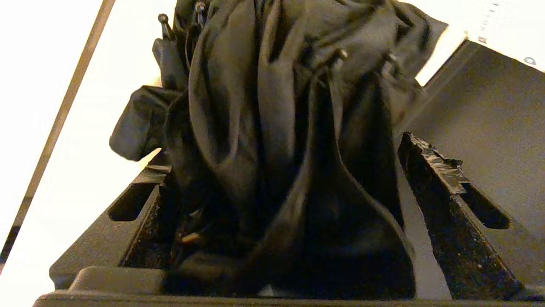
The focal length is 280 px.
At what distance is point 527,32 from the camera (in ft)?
0.647

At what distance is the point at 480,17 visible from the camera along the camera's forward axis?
0.215m

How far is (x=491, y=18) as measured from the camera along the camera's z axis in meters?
0.210

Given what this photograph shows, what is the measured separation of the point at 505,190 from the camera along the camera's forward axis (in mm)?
338
